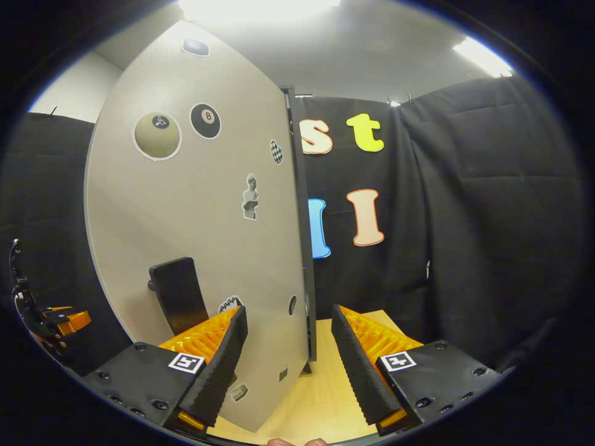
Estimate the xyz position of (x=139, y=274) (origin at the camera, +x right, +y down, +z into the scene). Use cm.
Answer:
(-10.4, 3.9, 9.6)

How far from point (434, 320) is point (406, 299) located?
215 millimetres

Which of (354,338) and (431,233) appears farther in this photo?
(431,233)

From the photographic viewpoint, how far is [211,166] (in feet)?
0.560

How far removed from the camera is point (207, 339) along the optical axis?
88 millimetres

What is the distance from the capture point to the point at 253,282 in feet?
0.740

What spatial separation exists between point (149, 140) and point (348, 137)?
92.5 centimetres

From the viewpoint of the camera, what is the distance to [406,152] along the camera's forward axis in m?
0.872

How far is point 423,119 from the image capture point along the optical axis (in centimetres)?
76.4

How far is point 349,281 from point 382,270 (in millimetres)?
179

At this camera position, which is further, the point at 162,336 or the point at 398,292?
the point at 398,292

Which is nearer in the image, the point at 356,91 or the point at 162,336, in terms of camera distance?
the point at 162,336

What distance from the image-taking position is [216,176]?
0.583ft

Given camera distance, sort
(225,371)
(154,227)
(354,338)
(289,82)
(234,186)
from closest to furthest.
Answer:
(225,371) → (354,338) → (154,227) → (234,186) → (289,82)

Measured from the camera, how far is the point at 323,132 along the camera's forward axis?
0.828m

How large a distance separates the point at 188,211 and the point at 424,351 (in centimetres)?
19.1

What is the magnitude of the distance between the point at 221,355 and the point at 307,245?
1.038 feet

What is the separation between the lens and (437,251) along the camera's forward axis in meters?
0.723

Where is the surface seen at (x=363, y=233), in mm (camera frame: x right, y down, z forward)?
(298, 54, 854)

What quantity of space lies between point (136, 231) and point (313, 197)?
748 millimetres

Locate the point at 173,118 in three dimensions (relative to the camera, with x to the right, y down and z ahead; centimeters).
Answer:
(-10.3, -10.3, 12.1)

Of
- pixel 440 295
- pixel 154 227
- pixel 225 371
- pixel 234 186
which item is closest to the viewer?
pixel 225 371

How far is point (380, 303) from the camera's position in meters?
0.884
